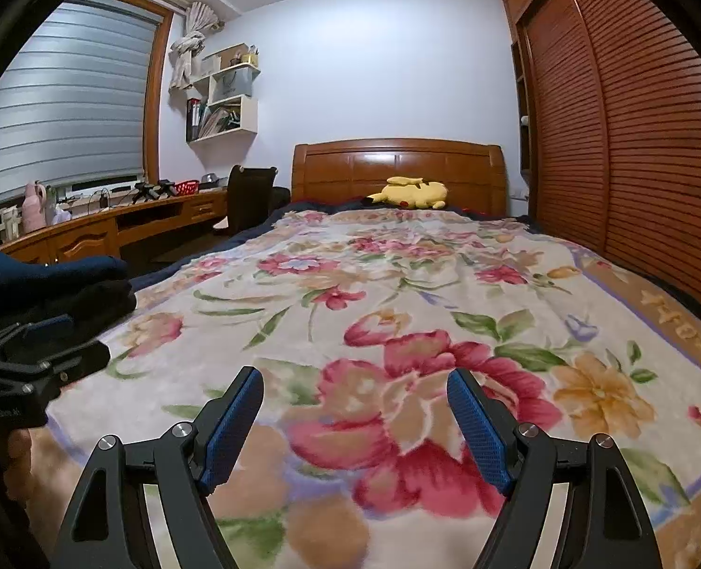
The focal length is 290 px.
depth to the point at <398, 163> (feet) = 5.8
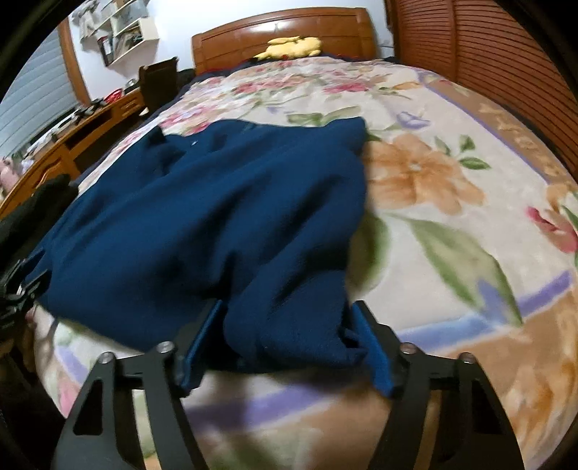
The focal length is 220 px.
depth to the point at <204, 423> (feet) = 0.2
